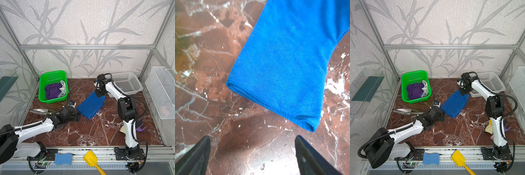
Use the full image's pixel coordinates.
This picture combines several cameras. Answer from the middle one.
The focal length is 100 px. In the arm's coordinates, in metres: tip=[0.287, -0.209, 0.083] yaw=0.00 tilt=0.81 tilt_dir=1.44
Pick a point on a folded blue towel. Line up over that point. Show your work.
Folded blue towel: at (289, 63)
Going straight down, the gripper lands at: (245, 133)
Offset right in the picture ≈ 0.078 m
Offset up in the picture ≈ 0.112 m
Picture right, in the arm's axes = (cos(yaw), sin(yaw)) = (cos(0.00), sin(0.00)) = (1.000, 0.000)
Picture up, in the arm's axes = (-sin(yaw), cos(yaw)) = (0.000, 1.000)
Move = offset right × picture right + offset up × picture up = 0.078 × (1.000, 0.000) + 0.112 × (0.000, 1.000) = (0.078, 0.112) m
New position = tip + move = (0.287, -0.209) + (0.078, 0.112) = (0.365, -0.097) m
Distance to move = √(0.078² + 0.112²) = 0.136 m
Lined up before the move (within 0.02 m)? 0.136 ≥ 0.02, so no
